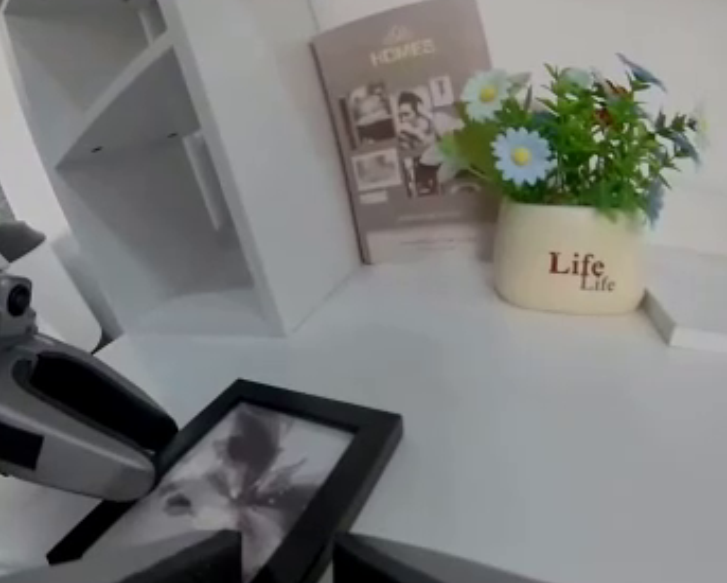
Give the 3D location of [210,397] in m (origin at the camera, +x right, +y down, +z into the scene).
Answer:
(-0.111, 0.075, 0.207)

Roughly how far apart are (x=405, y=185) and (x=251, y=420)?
314mm

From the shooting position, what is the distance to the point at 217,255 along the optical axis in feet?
1.798

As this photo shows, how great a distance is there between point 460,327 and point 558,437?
0.382ft

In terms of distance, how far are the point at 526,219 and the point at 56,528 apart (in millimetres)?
381

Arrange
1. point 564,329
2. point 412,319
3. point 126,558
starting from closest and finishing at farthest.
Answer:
point 126,558 → point 564,329 → point 412,319

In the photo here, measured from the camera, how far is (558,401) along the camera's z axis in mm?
162

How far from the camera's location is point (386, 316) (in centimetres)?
28.2

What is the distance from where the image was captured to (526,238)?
24.5 centimetres

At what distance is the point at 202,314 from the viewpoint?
351mm

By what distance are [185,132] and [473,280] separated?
0.465 meters

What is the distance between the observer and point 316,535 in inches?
3.95

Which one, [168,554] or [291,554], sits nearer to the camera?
[168,554]

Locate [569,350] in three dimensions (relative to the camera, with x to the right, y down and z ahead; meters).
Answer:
(0.136, 0.032, 0.201)

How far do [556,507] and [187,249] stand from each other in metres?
0.554

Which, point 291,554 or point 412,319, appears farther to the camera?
point 412,319

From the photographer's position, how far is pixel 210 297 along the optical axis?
1.306ft

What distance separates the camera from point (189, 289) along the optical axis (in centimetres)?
46.1

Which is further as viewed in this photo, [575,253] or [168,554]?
[575,253]

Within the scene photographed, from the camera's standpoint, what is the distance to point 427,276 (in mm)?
351

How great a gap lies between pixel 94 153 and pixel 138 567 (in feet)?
1.536

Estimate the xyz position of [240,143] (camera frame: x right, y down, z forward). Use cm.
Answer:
(-8.8, -11.8, 23.5)

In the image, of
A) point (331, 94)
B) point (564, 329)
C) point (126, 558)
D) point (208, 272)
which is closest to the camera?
point (126, 558)
